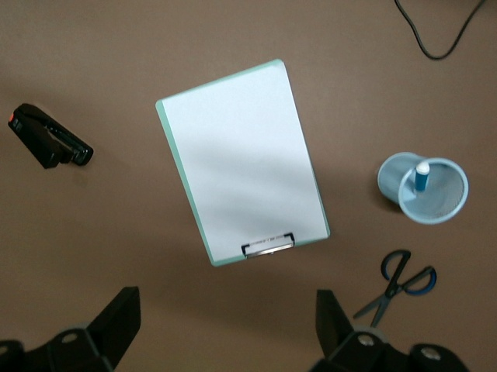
the blue marker @ [423, 167] left/right from fingers	right 23.2 centimetres
Image vertical correction to aim the fingers at the blue marker @ [423, 167]	up
